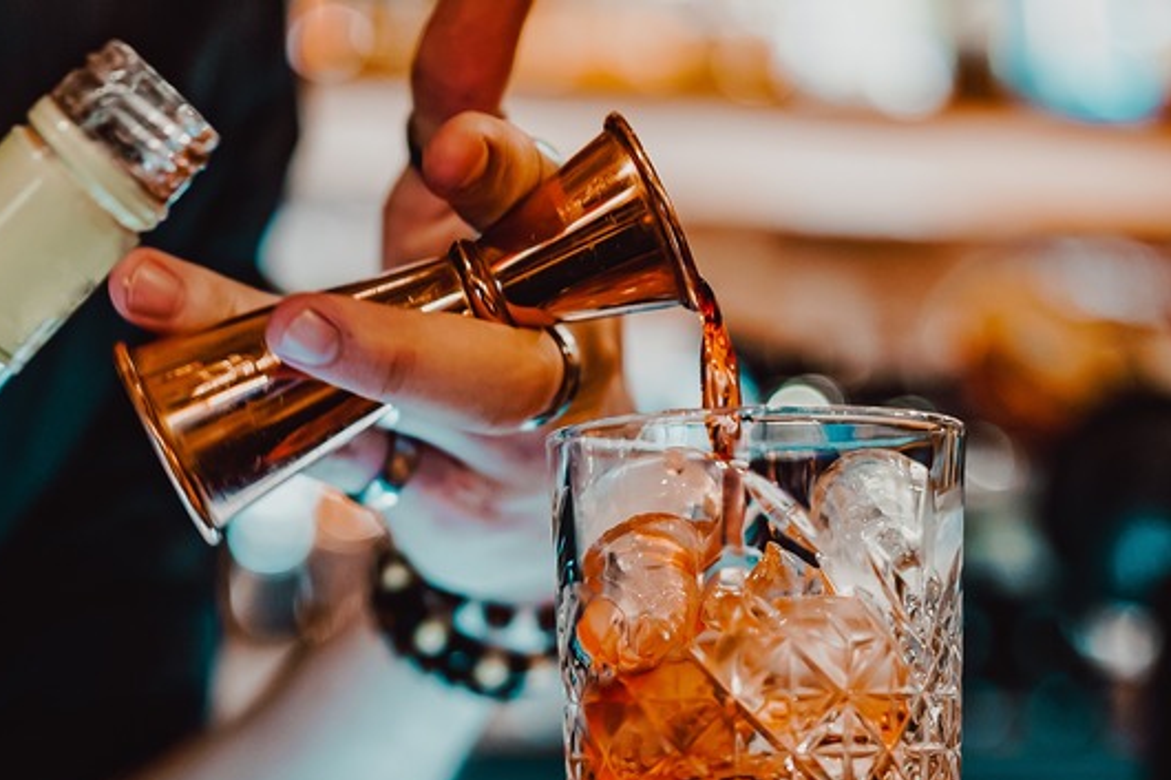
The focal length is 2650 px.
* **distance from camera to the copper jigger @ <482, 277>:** 554 mm.
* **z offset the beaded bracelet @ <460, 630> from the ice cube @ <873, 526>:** 227 mm.
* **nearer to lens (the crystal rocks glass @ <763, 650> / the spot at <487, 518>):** The crystal rocks glass @ <763, 650>.
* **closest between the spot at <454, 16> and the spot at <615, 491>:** The spot at <615, 491>.
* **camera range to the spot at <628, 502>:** 531 mm.
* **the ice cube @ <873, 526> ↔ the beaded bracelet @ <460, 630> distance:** 248 mm.
